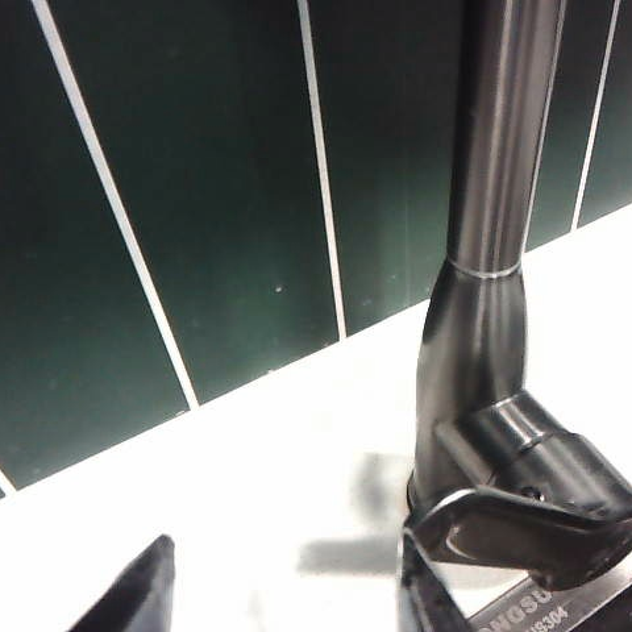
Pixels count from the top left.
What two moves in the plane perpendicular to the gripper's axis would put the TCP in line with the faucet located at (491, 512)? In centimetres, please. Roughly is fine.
right by 4 cm / down by 3 cm

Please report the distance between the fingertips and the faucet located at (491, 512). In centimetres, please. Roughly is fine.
6 cm

